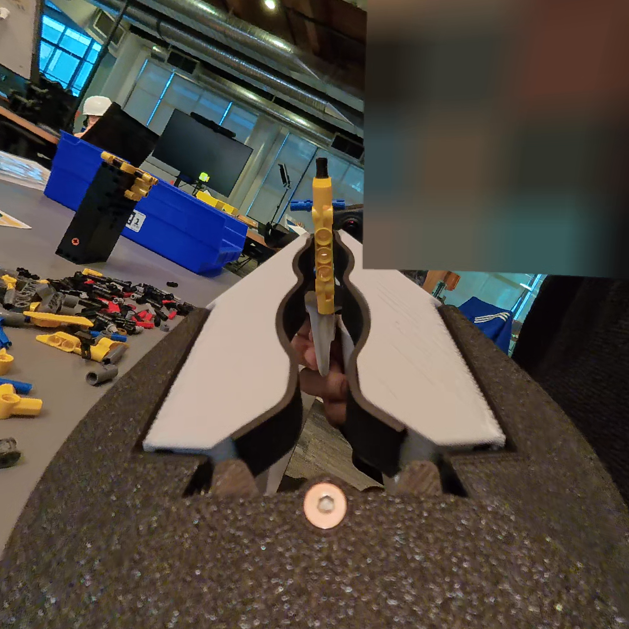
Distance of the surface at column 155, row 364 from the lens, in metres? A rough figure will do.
0.08 metres
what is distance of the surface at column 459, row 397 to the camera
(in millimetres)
73 millimetres
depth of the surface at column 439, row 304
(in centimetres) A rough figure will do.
10 centimetres
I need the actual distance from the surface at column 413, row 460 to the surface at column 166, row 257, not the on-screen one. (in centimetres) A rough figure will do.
59 centimetres
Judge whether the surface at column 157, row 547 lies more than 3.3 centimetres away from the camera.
yes
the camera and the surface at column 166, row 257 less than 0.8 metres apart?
yes
